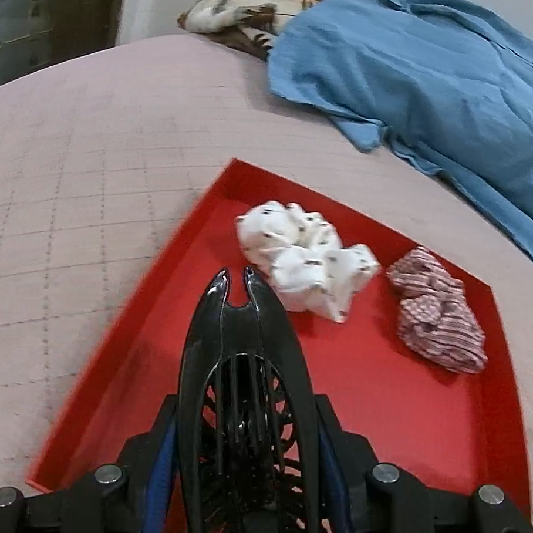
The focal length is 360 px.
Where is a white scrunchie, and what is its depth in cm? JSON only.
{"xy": [310, 261], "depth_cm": 18.8}
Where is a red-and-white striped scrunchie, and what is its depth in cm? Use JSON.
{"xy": [439, 317], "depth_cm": 21.0}
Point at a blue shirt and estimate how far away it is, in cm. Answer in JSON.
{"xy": [515, 111], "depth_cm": 38.3}
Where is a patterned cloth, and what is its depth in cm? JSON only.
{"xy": [245, 12], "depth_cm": 47.9}
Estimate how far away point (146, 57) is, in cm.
45.4
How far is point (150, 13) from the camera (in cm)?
77.7
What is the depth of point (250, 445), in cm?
10.0
